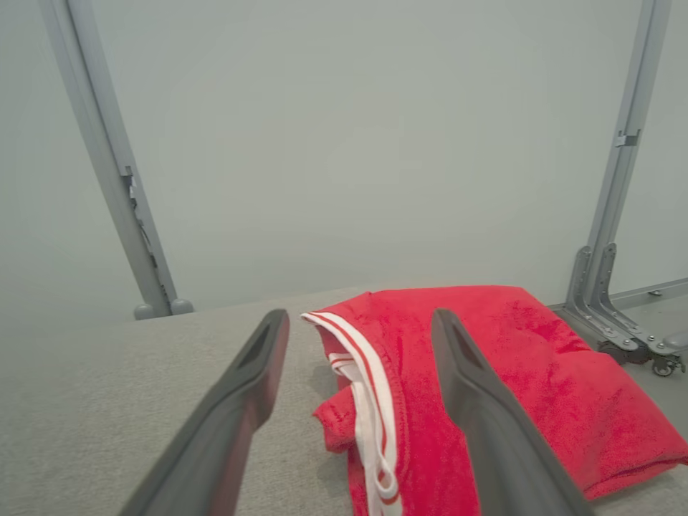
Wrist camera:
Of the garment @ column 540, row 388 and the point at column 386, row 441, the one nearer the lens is the point at column 386, row 441.
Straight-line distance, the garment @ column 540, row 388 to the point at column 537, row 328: 3.1 inches.
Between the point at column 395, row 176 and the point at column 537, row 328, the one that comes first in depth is the point at column 537, row 328.
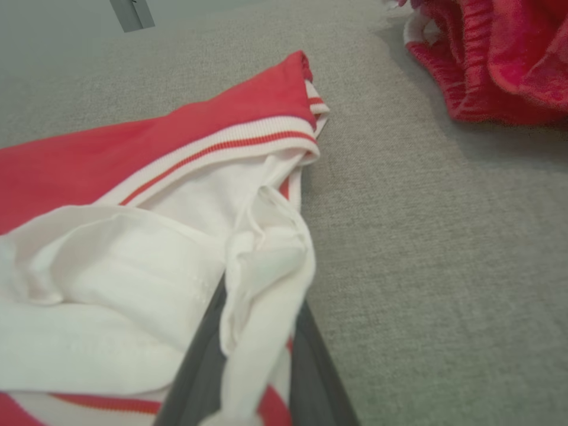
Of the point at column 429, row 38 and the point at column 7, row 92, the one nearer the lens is the point at column 429, row 38.
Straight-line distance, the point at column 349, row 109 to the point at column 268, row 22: 5.8 inches.
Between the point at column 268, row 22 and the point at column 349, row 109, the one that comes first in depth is the point at column 349, row 109.
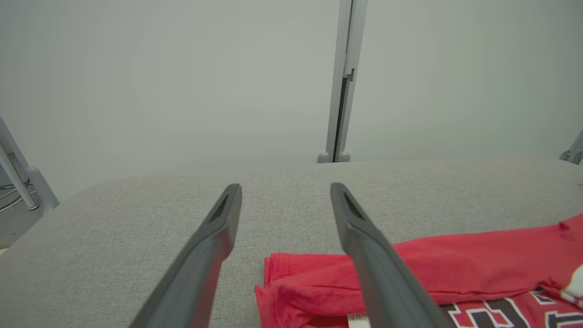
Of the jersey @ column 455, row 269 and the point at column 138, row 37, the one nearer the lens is the jersey @ column 455, row 269.
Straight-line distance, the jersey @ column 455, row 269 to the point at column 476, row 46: 30.4 inches.
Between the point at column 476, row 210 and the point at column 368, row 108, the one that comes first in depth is the point at column 476, row 210.
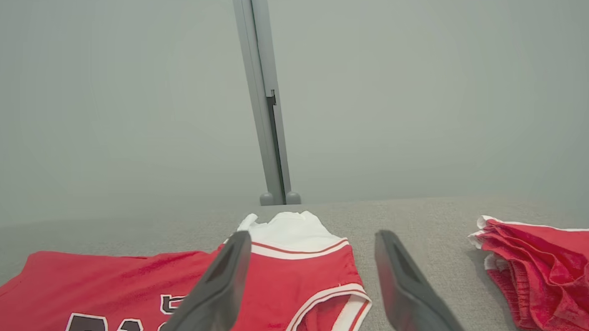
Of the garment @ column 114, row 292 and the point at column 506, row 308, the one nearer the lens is the point at column 506, row 308.
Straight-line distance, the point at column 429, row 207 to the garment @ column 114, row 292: 17.0 inches.
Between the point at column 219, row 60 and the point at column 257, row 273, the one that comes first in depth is the point at column 257, row 273.
